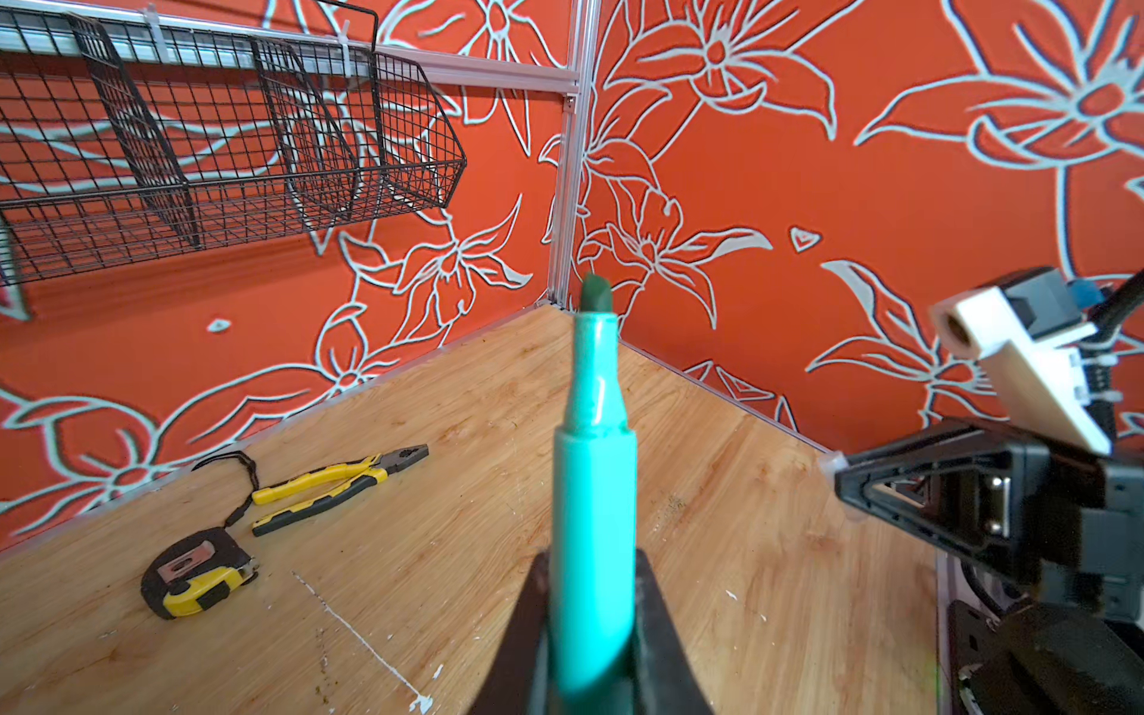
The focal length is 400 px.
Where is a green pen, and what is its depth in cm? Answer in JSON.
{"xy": [593, 453], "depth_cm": 6.7}
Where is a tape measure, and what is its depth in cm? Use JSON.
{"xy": [204, 564], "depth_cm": 34.7}
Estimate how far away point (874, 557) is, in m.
0.47
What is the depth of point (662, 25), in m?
0.61
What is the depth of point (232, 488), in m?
0.44
